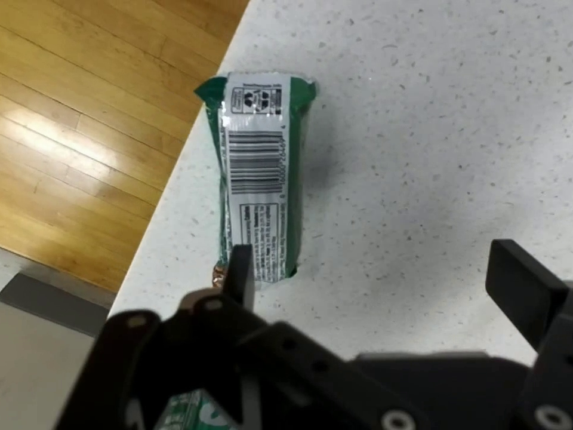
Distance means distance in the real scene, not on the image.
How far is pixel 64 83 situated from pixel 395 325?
110.3 centimetres

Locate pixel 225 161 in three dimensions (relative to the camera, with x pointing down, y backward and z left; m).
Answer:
(-0.025, -0.205, 0.029)

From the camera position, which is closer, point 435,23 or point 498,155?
point 435,23

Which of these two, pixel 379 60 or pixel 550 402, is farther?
pixel 379 60

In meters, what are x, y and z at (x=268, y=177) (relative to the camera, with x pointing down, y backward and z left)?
(-0.018, -0.209, 0.009)

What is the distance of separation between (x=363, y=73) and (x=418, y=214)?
8.6 centimetres

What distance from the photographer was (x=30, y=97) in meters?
1.126

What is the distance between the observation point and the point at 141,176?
4.055 ft

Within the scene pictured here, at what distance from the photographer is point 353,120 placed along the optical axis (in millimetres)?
216

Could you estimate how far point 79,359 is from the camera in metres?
1.385

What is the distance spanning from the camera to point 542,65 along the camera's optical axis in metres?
0.197

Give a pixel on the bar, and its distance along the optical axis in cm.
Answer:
(259,173), 20.8 cm

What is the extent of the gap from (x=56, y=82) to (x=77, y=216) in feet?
1.339

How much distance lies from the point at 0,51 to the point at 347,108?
1.171 m

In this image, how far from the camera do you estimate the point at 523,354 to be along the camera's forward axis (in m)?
0.301

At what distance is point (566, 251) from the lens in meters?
0.252

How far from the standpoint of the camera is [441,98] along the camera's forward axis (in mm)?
208

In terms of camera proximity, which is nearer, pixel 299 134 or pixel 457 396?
pixel 457 396

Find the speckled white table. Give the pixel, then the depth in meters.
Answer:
(441,149), 0.222 meters
